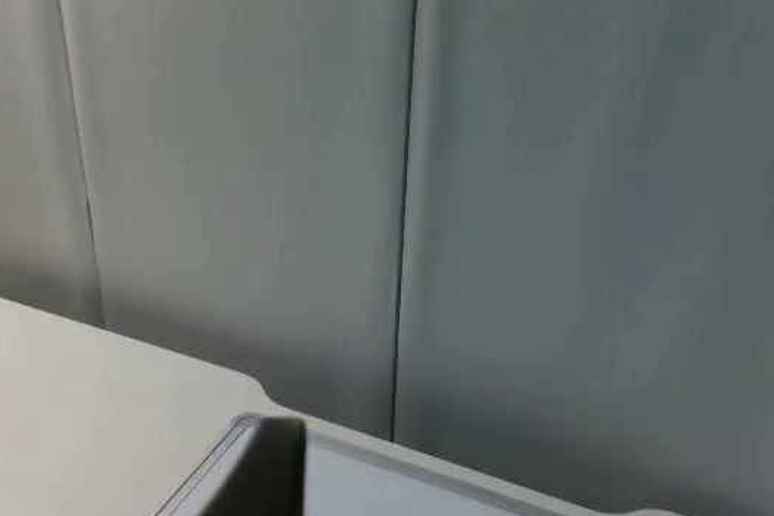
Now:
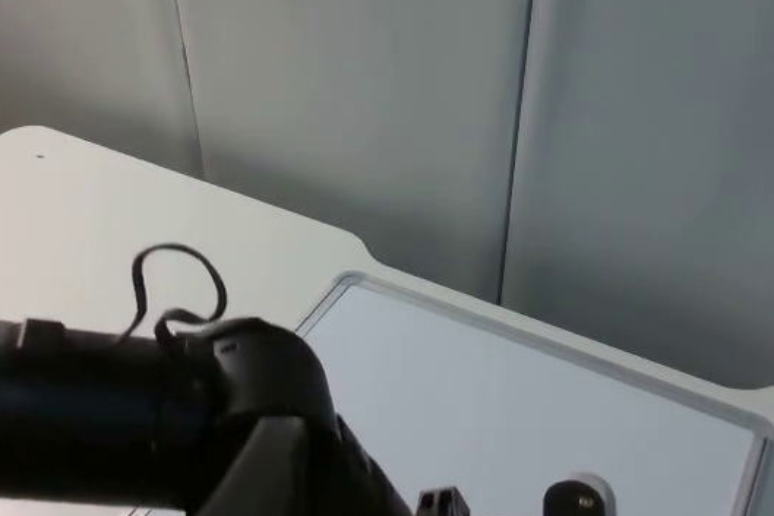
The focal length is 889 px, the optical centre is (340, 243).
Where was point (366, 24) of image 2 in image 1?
[258, 180]
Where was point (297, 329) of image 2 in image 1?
[191, 476]
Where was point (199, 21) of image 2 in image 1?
[102, 178]
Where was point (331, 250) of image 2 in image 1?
[227, 394]
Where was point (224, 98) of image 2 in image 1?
[125, 249]
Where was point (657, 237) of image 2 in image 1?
[529, 371]
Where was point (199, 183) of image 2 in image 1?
[100, 332]
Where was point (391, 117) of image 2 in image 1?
[284, 265]
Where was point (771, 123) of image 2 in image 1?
[614, 266]
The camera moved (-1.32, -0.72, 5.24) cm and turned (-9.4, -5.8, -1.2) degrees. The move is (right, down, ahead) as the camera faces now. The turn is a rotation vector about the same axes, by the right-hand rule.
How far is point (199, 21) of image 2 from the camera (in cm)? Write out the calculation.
Match in image 1: (102, 178)
Lens distortion: small
With the camera's turn undone = (102, 178) rotated by (9.4, 5.8, 1.2) degrees = (194, 27)
Parallax in y = 27 - 21 = 6 px, too small to triangulate
Depth by eye ≈ 95.2 cm
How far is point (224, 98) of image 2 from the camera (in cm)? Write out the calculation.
Match in image 1: (125, 249)
Lens distortion: small
With the camera's turn undone = (125, 249) rotated by (9.4, 5.8, 1.2) degrees = (218, 100)
Parallax in x = 218 - 224 = -6 px, too small to triangulate
Depth by eye ≈ 100.4 cm
